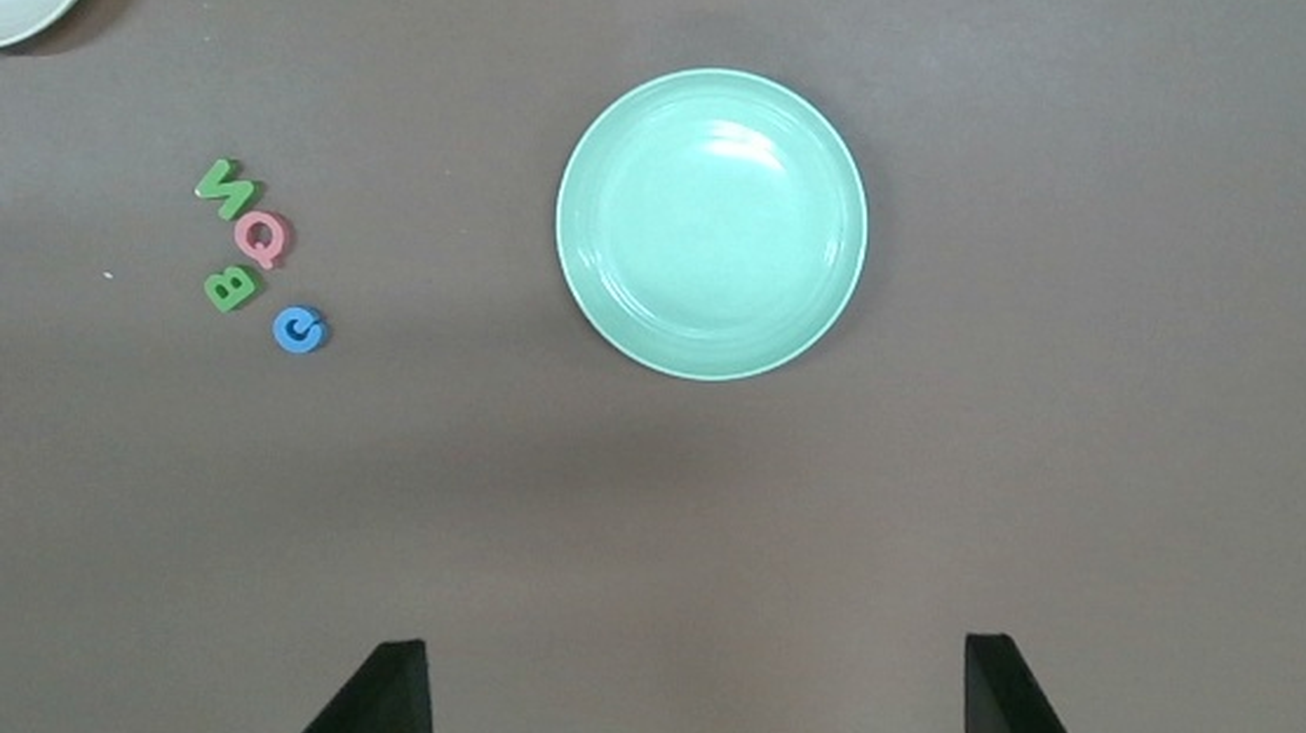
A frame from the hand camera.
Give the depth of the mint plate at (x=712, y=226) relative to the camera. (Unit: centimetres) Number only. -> 60.1
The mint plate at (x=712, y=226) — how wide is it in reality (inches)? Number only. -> 7.8
